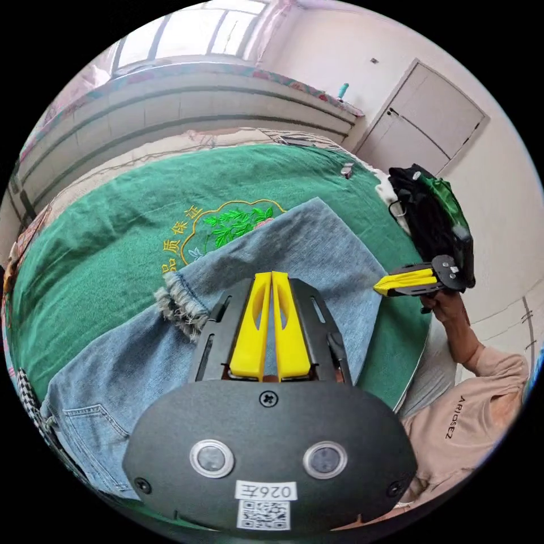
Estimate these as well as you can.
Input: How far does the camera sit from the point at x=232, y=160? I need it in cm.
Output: Somewhere near 34.9cm.
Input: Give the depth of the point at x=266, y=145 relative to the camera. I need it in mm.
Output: It's about 435mm away.
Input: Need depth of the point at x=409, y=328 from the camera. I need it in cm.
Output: About 30.5cm.
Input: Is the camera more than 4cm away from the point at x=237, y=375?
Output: Yep
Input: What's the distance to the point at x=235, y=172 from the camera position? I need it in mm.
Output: The point at x=235, y=172 sits about 337mm away.
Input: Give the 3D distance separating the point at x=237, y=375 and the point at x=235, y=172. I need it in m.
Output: It's about 0.415m.
